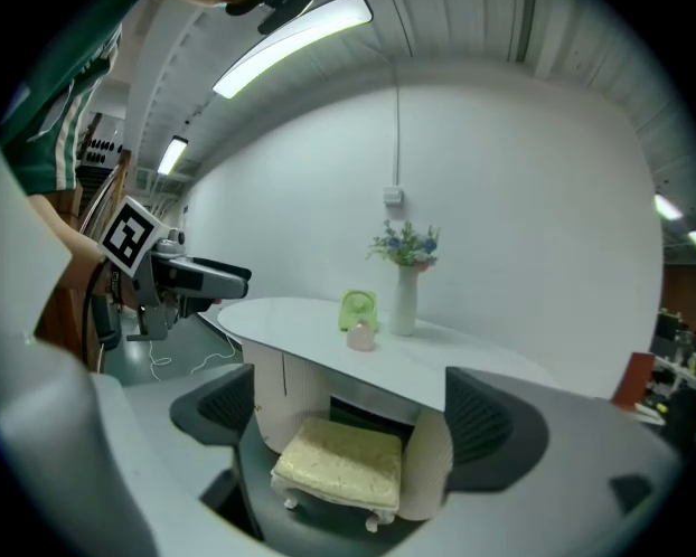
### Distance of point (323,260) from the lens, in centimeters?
Maybe 99 centimeters.

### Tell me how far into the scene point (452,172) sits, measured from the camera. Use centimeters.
Somewhere near 66 centimeters.

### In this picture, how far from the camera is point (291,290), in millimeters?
Roughly 1123 millimeters.

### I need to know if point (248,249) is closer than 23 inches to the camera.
no

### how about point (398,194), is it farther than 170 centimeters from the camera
no

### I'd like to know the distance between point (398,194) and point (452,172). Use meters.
Just about 0.29 meters.

